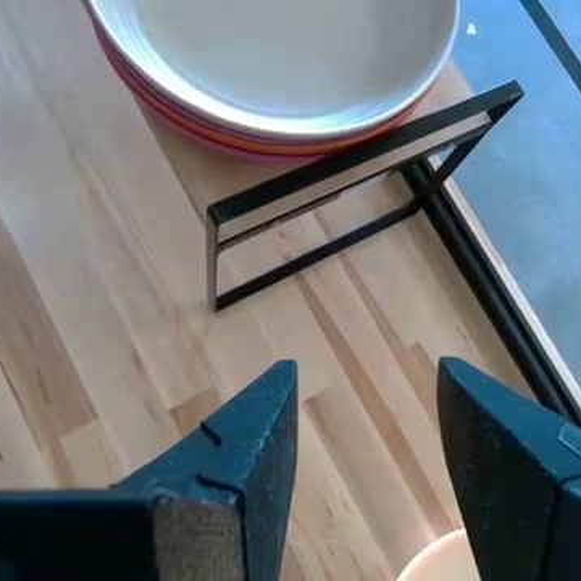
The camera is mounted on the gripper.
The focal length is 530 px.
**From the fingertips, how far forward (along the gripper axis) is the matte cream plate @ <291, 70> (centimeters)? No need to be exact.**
around 21 centimeters

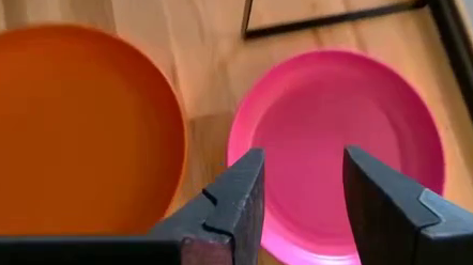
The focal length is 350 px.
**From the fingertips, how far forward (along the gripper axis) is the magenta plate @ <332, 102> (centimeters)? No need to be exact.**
around 21 centimeters

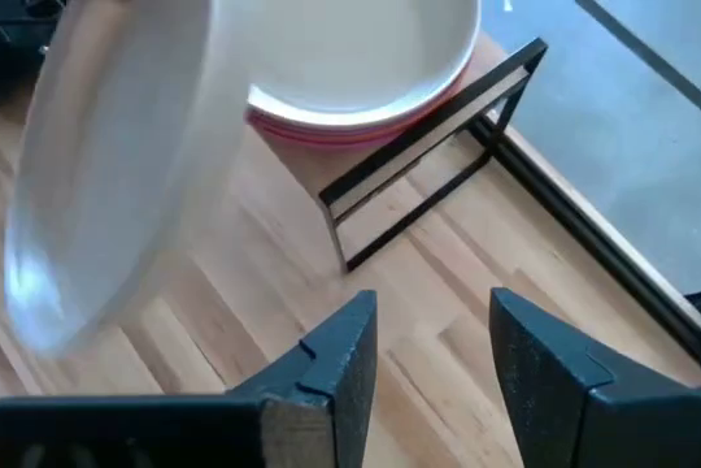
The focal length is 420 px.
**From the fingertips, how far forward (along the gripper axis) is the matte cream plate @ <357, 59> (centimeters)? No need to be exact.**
around 22 centimeters

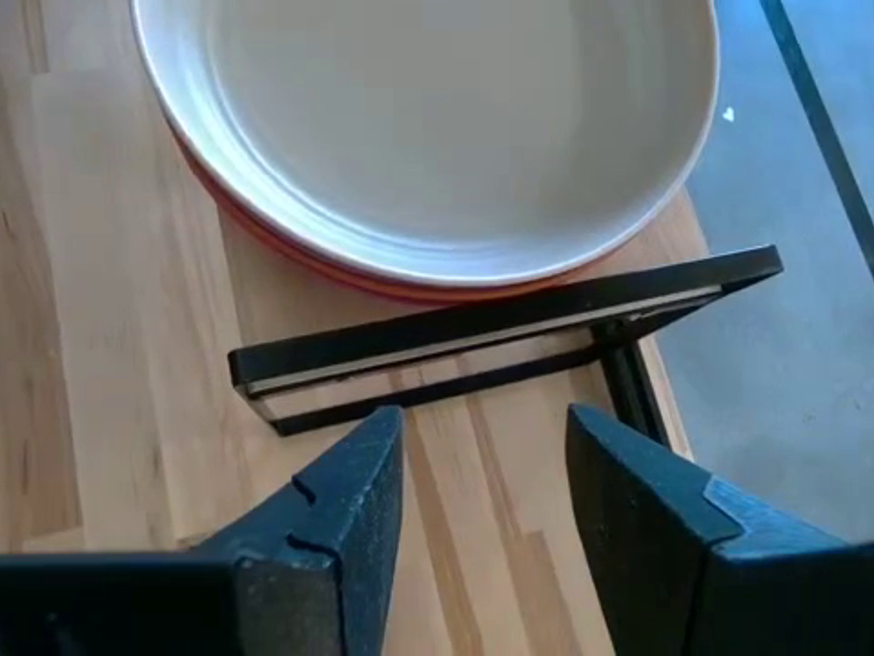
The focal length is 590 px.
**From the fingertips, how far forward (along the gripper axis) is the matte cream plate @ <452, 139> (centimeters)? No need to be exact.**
around 13 centimeters

